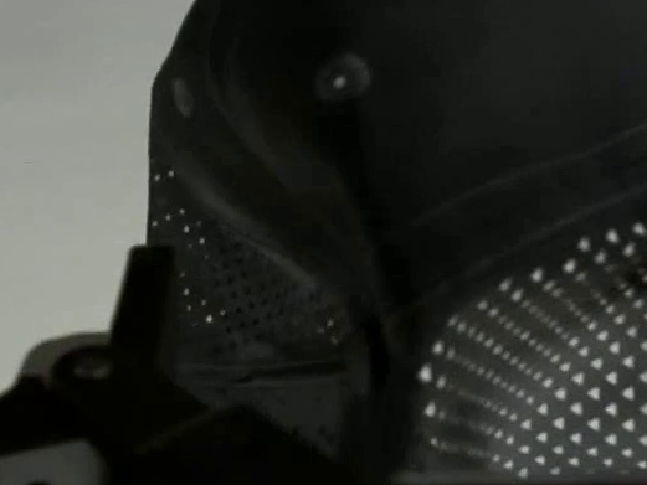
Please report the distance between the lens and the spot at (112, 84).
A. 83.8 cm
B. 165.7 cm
A

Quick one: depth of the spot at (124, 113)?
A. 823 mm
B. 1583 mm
A

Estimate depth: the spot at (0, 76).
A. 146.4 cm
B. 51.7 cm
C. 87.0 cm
C

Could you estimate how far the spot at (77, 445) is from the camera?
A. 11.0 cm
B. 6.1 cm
A

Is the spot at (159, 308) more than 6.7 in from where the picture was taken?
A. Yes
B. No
B

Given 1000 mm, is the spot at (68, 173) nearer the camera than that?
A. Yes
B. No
A

